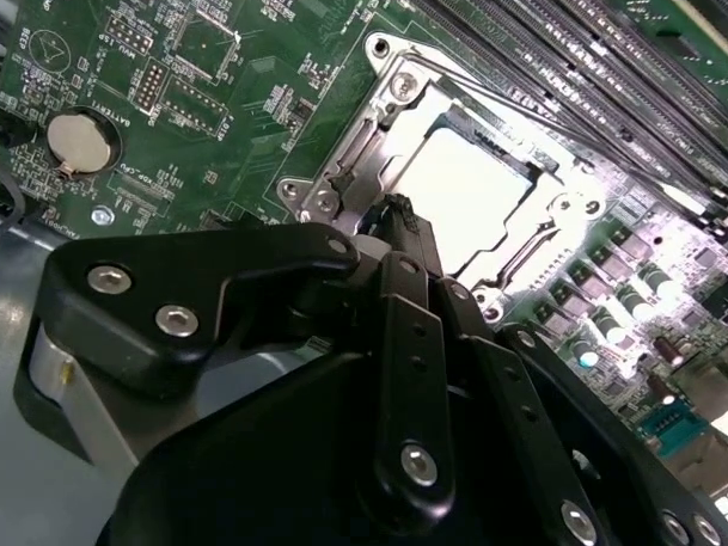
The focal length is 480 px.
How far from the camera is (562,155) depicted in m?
0.16

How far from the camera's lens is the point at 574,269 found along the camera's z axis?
7.35 inches

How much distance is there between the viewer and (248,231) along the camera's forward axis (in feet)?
0.34

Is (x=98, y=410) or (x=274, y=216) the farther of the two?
(x=274, y=216)

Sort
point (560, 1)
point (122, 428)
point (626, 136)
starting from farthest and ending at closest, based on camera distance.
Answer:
point (626, 136), point (560, 1), point (122, 428)

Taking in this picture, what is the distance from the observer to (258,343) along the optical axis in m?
0.11

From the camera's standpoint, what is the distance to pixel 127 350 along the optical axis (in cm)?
7.0

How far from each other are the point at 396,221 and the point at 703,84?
0.351ft

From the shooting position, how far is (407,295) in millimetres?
107

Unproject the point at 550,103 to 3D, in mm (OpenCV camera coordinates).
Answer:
(61, -56, 153)

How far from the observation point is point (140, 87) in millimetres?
153

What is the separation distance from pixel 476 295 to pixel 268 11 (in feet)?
0.41

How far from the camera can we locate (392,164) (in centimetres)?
15.8

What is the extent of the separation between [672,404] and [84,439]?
0.24 meters

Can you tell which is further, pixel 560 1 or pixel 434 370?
pixel 560 1

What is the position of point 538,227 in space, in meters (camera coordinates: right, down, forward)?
(0.064, -0.017, 0.173)

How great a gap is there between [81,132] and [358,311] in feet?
0.37

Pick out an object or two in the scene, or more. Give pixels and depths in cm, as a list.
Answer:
- square steel-framed socket (346, 163): 15.9 cm
- small flat square cpu (470, 185): 16.1 cm
